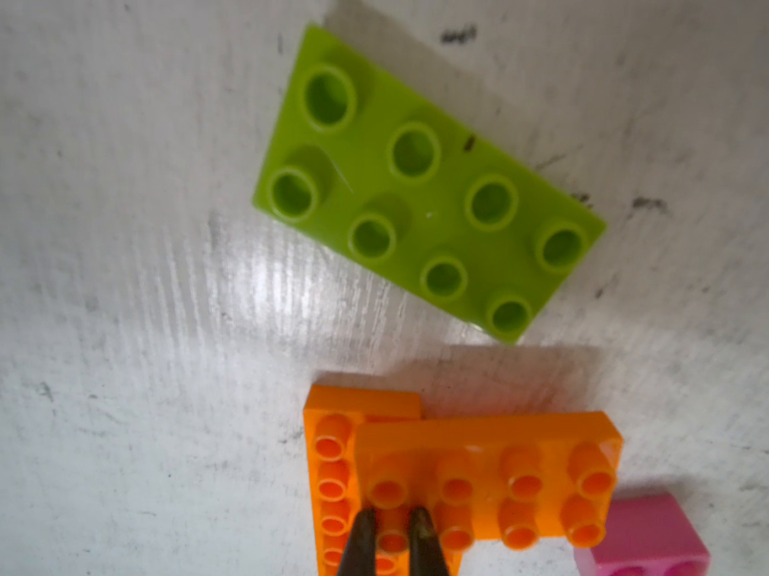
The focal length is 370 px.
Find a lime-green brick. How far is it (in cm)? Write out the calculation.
Pixel: (378, 175)
Edge pixels: (280, 111), (551, 295)
Apparent size = sqrt((551 - 280)**2 + (295 - 111)**2) = 328 px
True size ~ 6.3 cm
Distance = focal length * true size / apparent size = 370 * 6.3 / 328 = 7.1 cm
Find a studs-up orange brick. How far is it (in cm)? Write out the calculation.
Pixel: (514, 480)
Edge pixels: (360, 490), (615, 478)
Apparent size = sqrt((615 - 360)**2 + (490 - 478)**2) = 255 px
True size ~ 6.4 cm
Distance = focal length * true size / apparent size = 370 * 6.4 / 255 = 9.3 cm
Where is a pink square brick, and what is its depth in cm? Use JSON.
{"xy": [643, 572], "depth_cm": 11.3}
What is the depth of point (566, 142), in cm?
7.8
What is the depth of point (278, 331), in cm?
9.9
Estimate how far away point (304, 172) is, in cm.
6.7
